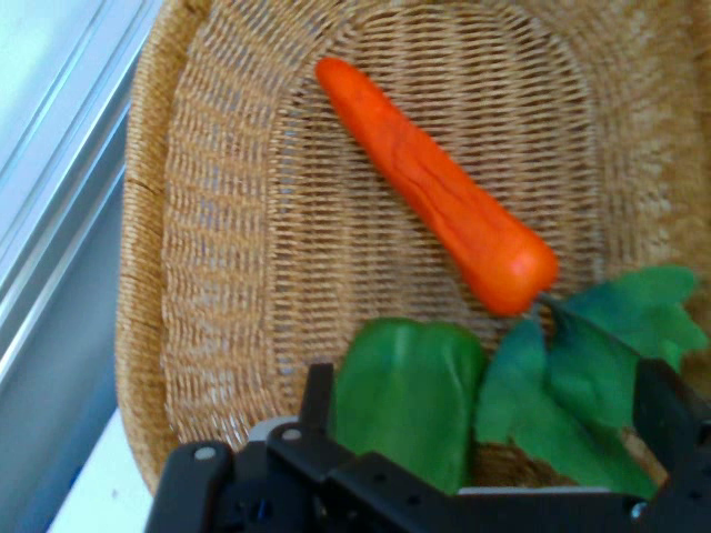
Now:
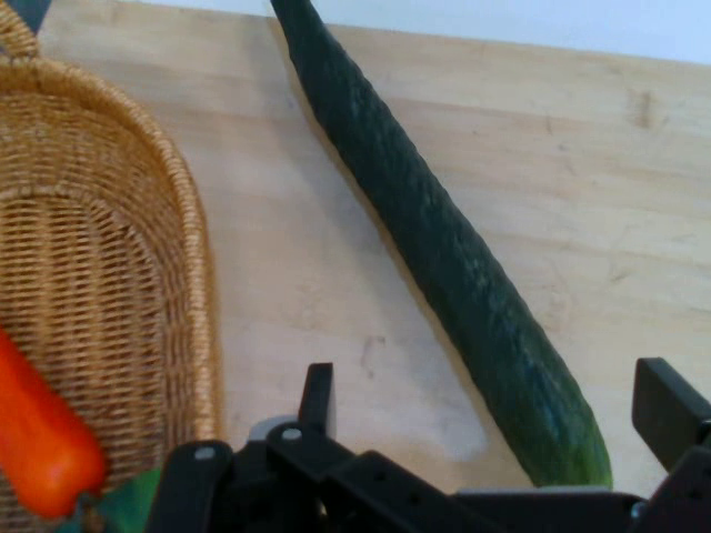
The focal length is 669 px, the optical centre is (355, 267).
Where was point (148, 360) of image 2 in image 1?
[581, 174]
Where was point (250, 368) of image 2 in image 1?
hidden
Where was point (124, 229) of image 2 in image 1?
[546, 37]
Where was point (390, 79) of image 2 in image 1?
out of view
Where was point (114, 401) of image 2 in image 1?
[543, 213]
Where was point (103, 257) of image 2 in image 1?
[522, 66]
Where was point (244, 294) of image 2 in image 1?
hidden
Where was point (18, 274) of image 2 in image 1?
[427, 83]
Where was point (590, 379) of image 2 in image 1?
out of view
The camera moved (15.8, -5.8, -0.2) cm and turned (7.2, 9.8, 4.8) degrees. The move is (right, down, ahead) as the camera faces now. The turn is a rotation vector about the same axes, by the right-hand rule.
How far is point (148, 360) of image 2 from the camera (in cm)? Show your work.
In image 1: (581, 174)
Lens distortion: small
With the camera's turn undone = (581, 174) rotated by (-7.2, -9.8, -4.8) degrees = (453, 248)
Parallax in x = 453 - 148 = 305 px
Pixels from centre = 453 - 355 = 98 px
Depth = (focal length * move right - pixels from centre * move ahead) / parallax = (669 * 15.8 - 98 * (-0.2)) / 305 = (10570.2 - (-19.6)) / 305 = 10589.8 / 305 = 34.7 cm
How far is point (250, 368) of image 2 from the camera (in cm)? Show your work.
In image 1: hidden, so can't triangulate
Depth by eye ≈ 35.8 cm
